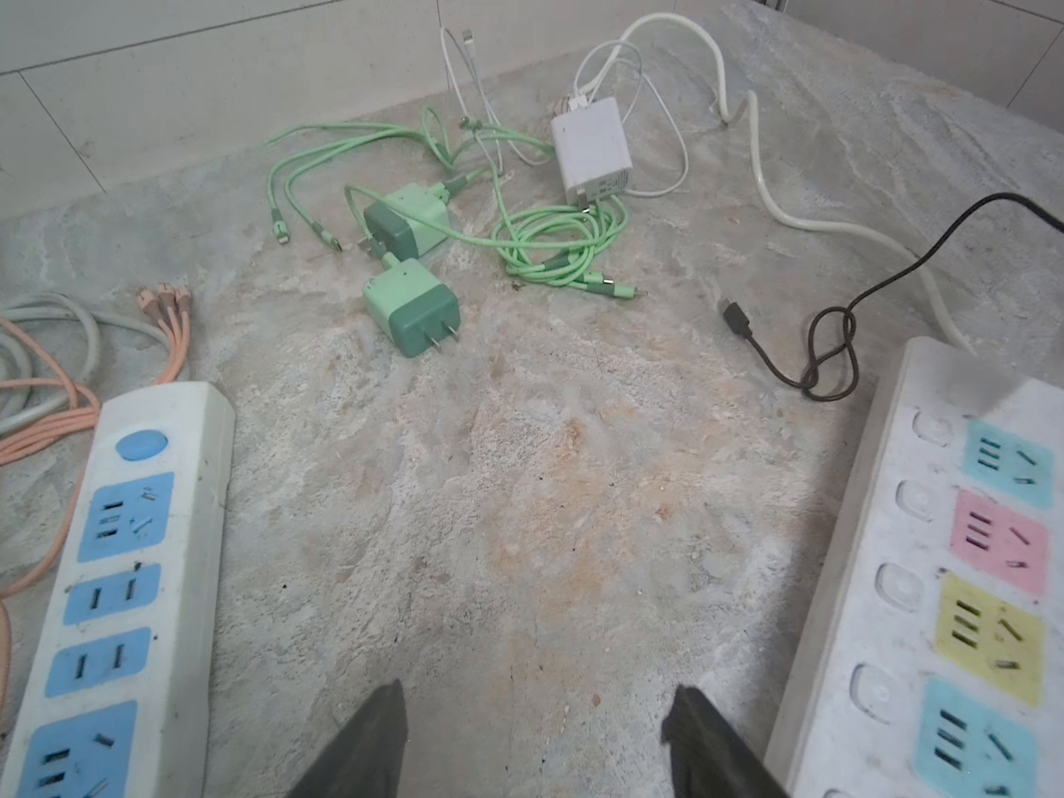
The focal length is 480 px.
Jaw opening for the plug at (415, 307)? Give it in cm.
Looks like 4.3 cm.
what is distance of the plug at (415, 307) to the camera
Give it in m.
It's 0.280 m away.
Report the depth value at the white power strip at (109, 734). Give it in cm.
Roughly 16.6 cm from the viewpoint.
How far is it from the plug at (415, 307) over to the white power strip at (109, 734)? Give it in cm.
21.4 cm or so.
